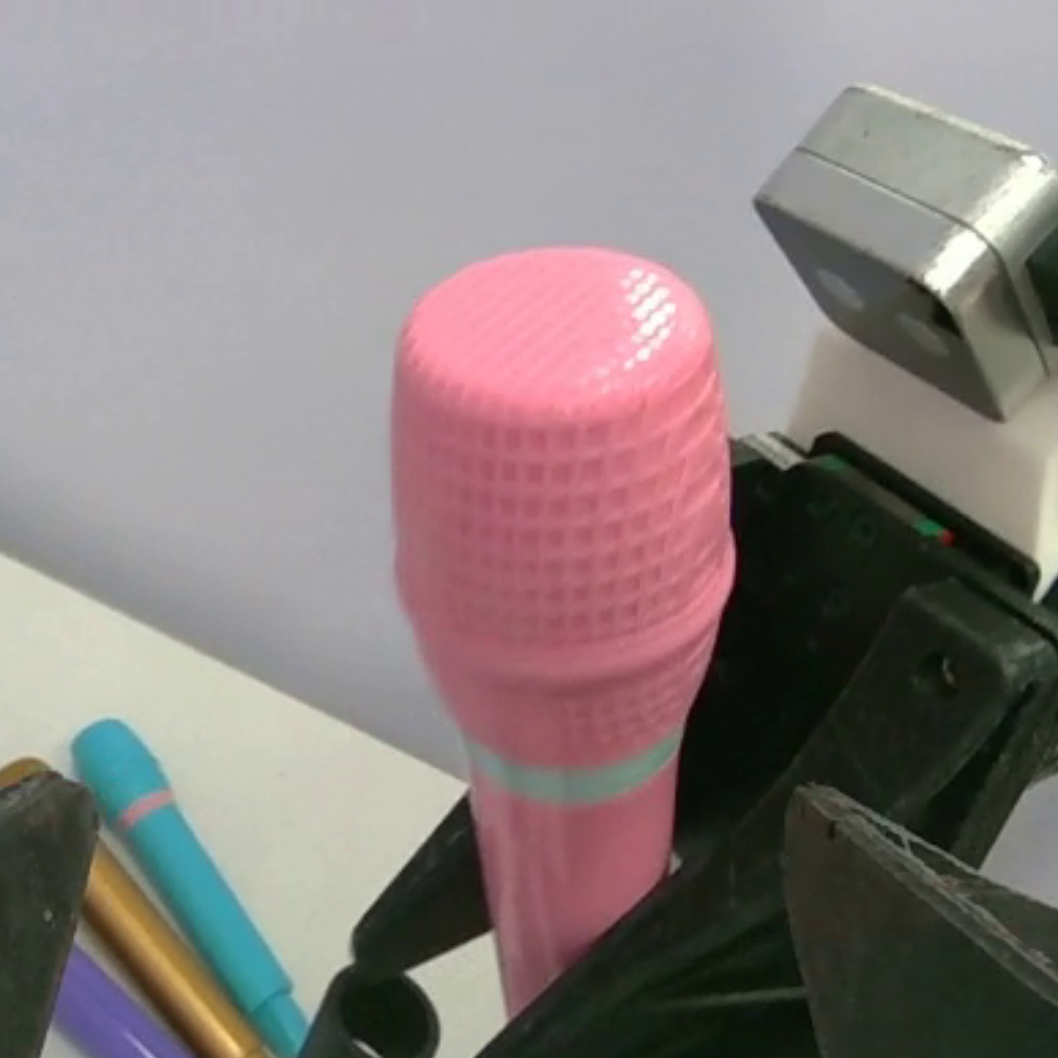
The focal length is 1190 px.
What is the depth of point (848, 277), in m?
0.177
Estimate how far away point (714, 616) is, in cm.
15.1
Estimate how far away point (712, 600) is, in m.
0.150
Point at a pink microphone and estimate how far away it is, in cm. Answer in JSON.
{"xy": [553, 389], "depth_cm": 12.5}
